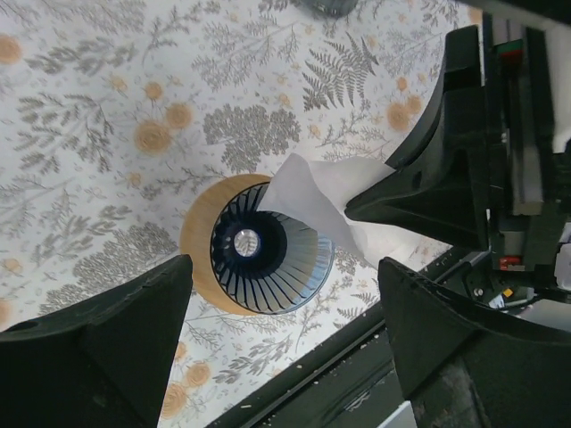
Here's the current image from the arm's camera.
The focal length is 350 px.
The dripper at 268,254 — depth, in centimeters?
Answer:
Roughly 31.0 cm from the viewpoint.
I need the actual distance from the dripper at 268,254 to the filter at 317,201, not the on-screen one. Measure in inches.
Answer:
I'd say 4.9 in.
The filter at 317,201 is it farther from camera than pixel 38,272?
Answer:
No.
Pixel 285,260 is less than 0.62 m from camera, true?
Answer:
Yes.
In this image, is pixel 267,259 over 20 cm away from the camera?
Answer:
Yes.
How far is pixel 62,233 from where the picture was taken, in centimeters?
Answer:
It's roughly 36.3 cm from the lens.
